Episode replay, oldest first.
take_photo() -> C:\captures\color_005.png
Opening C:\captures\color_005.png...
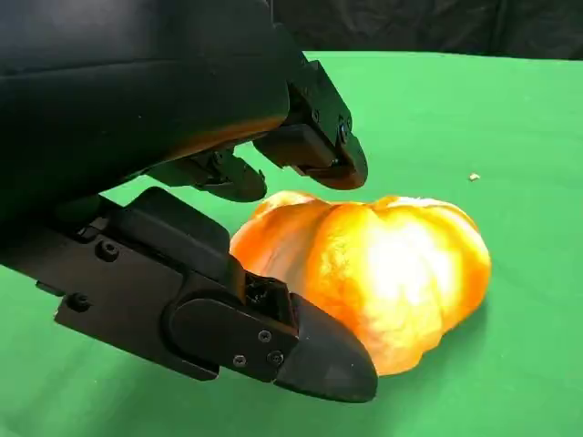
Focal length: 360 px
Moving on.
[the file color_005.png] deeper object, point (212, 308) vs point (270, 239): point (270, 239)
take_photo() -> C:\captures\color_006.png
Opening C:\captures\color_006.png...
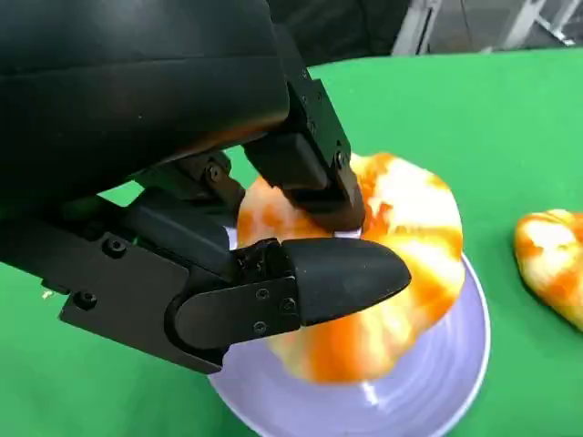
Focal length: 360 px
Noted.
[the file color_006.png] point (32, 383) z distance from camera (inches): 8.9
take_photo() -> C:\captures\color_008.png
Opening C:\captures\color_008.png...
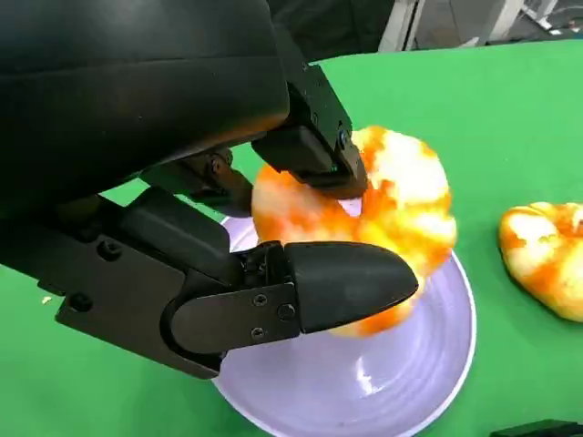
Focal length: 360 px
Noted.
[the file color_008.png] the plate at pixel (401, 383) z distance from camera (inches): 9.1
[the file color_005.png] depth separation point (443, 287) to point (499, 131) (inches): 6.0
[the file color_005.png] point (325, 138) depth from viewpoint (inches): 4.9
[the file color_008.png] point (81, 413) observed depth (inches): 8.7
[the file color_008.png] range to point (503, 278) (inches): 11.4
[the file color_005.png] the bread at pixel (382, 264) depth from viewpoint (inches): 4.4
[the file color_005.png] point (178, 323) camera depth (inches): 3.1
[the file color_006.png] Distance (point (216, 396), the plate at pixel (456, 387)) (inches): 5.8
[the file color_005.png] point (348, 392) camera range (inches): 3.6
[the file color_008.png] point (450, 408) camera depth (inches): 9.1
